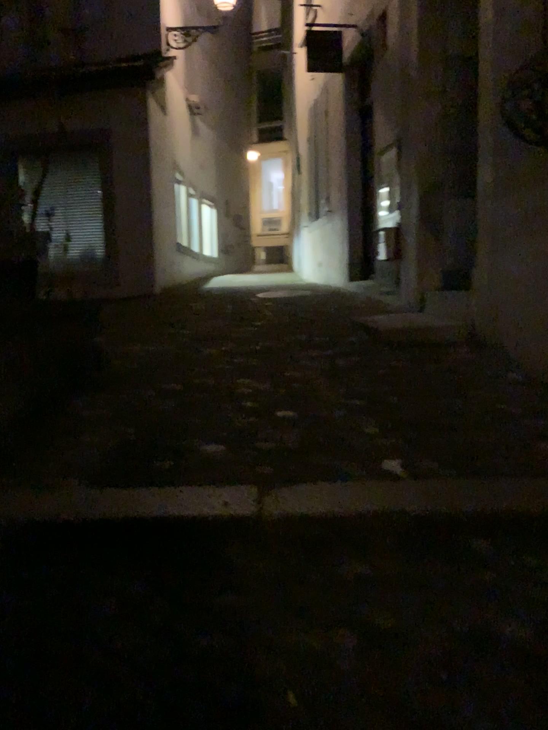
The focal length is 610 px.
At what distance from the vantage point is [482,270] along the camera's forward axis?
163 inches

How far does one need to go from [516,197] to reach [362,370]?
138 centimetres

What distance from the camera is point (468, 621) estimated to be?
1638 mm

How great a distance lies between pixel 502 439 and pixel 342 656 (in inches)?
58.5

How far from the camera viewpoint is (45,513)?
6.73 ft

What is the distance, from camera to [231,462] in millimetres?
2455

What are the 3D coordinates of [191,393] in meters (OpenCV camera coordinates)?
(-0.44, 0.20, 3.28)

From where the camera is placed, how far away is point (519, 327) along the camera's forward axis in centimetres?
363

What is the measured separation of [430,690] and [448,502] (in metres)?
0.81

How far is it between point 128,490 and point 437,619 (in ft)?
3.73

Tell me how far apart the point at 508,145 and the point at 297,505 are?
108 inches

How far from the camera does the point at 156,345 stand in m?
4.26

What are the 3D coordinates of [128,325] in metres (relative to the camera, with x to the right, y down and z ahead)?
(-1.15, -0.26, 4.85)

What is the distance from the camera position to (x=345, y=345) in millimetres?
4312

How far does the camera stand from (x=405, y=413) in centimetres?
300

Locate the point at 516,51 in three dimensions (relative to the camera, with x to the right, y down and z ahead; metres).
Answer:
(1.46, -1.83, 3.62)

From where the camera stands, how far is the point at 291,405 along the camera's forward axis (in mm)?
3121
